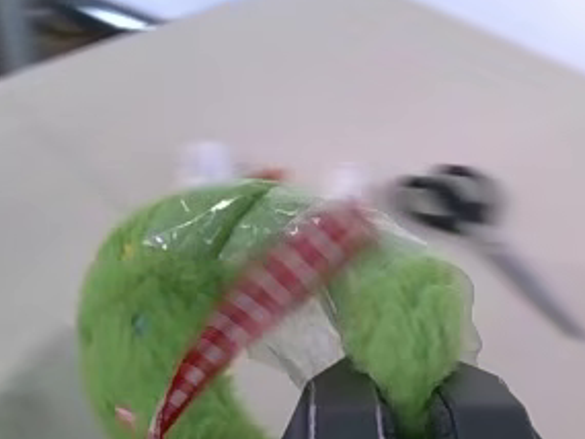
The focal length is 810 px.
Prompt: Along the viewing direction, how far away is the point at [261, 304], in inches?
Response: About 4.1 in.

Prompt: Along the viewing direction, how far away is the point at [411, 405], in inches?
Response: About 3.2 in.

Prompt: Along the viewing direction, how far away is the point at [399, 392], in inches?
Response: About 3.2 in.

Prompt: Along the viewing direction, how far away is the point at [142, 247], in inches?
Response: About 4.8 in.

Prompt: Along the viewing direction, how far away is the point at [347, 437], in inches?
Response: About 2.7 in.

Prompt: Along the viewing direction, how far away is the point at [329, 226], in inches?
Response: About 4.1 in.

